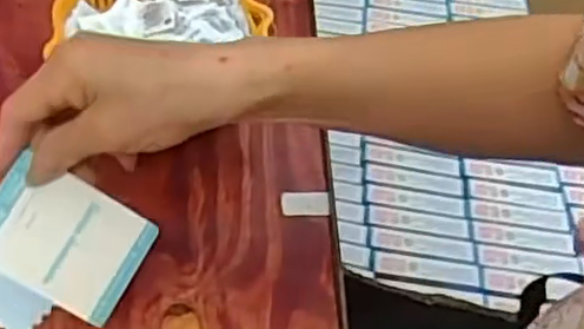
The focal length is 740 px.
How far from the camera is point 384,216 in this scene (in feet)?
2.284

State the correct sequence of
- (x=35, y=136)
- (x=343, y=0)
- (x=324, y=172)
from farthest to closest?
(x=343, y=0) > (x=324, y=172) > (x=35, y=136)

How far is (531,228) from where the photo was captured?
0.712 metres

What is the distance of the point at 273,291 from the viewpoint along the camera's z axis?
0.460 metres

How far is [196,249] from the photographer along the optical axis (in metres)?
0.472

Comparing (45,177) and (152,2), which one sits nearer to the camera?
(45,177)

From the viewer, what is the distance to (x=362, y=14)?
2.774ft

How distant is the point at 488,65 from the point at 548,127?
45 mm

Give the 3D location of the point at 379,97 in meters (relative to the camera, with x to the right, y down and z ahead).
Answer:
(0.044, -0.035, 0.389)

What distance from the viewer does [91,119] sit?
359mm

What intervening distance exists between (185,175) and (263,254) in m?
0.079

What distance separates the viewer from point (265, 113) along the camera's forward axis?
0.382 m

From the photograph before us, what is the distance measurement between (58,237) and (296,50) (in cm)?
16.3

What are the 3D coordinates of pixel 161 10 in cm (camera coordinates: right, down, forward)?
(-9.4, -11.1, 52.4)

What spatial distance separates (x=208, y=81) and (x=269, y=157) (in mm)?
158

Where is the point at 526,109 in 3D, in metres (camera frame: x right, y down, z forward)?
(0.119, -0.029, 0.397)

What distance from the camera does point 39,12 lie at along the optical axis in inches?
22.31

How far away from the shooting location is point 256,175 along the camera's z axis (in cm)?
50.7

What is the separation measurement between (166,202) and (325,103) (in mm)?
163

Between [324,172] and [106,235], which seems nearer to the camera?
[106,235]

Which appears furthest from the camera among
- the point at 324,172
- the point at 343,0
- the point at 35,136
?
the point at 343,0

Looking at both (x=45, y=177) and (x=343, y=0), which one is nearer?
(x=45, y=177)

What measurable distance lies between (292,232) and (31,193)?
174 millimetres
